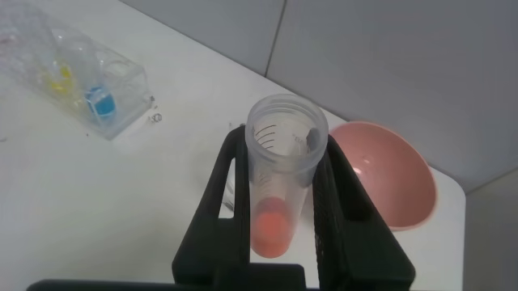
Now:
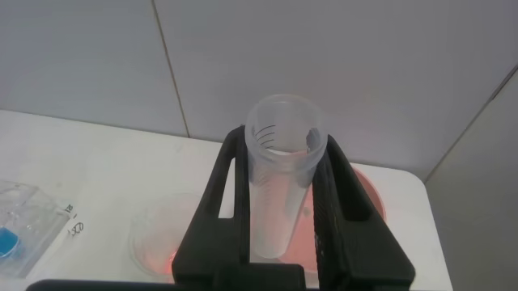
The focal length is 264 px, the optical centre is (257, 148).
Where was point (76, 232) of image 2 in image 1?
[155, 121]
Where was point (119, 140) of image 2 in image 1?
[202, 57]
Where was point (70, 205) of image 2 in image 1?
[152, 97]
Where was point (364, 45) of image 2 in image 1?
[485, 44]
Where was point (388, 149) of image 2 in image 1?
[447, 153]
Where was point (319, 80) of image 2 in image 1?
[420, 64]
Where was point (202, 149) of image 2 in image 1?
[275, 92]
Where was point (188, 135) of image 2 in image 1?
[264, 74]
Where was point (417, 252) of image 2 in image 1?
[441, 246]
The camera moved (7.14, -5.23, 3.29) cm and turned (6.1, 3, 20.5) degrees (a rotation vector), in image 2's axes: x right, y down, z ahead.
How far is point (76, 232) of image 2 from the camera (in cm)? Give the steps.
Same point in image 1: (155, 121)
Lens distortion: small
Corrected for the turn = (155, 121) rotated by (-6.1, -3, -20.5) degrees = (141, 189)
Parallax in x = 141 - 76 = 65 px
Pixels from centre = 141 - 257 = -116 px
Depth = (focal length × move right - pixels from centre × move ahead) / parallax = (264 × 7.14 - (-116) × 3.29) / 65 = (1884.96 - (-381.64)) / 65 = 2266.6 / 65 = 34.9 cm
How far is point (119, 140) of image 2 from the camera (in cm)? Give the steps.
Same point in image 1: (202, 57)
Lens distortion: small
Corrected for the turn = (202, 57) rotated by (-6.1, -3, -20.5) degrees = (166, 113)
Parallax in x = 166 - 119 = 47 px
Pixels from centre = 166 - 257 = -91 px
Depth = (focal length × move right - pixels from centre × move ahead) / parallax = (264 × 7.14 - (-91) × 3.29) / 47 = (1884.96 - (-299.39)) / 47 = 2184.35 / 47 = 46.5 cm
